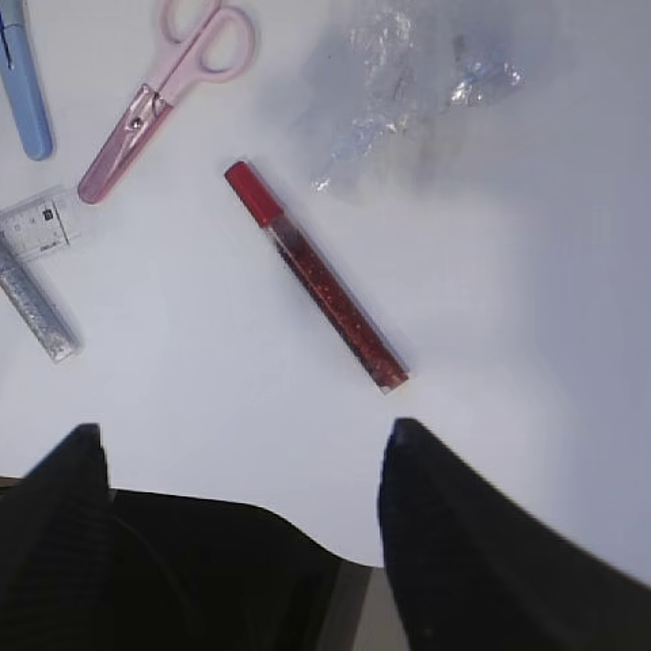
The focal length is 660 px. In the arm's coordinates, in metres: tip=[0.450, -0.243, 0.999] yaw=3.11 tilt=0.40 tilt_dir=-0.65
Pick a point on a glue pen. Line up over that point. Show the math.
Glue pen: at (313, 275)
Spot straight below the gripper: (374, 271)
Offset right in the image ≈ -0.027 m
Offset up in the image ≈ -0.003 m
Image right, in the arm's axes = (cos(yaw), sin(yaw)) = (cos(3.11), sin(3.11)) = (-1.000, 0.032)
Image up, in the arm's axes = (-sin(yaw), cos(yaw)) = (-0.032, -1.000)
Move = offset right · image right + offset up · image up = -0.027 · (-1.000, 0.032) + (-0.003) · (-0.032, -1.000) = (0.027, 0.002) m
New position = tip + move = (0.450, -0.243) + (0.027, 0.002) = (0.477, -0.241) m
Length of the move = √(0.027² + 0.002²) = 0.027 m
Lined up already (within 0.02 m)? 0.027 ≥ 0.02, so no
